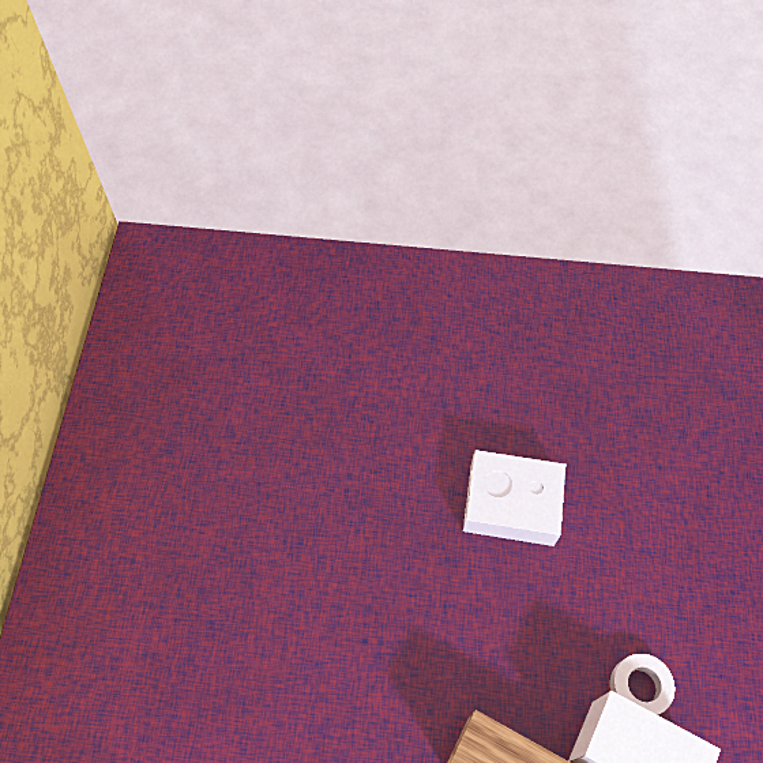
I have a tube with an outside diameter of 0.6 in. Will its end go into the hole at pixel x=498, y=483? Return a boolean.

true

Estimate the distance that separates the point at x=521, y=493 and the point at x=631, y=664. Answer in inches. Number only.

7.6

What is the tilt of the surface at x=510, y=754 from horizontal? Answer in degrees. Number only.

0

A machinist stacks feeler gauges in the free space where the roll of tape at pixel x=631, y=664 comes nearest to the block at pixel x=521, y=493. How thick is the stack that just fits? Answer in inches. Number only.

5.1

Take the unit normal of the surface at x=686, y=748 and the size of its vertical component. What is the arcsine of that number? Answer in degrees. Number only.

90

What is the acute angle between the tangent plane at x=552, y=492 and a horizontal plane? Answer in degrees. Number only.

0

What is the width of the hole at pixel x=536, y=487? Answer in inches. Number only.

0.6

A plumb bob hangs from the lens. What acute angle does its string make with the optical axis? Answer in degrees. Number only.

27

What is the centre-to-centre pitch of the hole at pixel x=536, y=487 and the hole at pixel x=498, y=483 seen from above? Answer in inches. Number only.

1.6

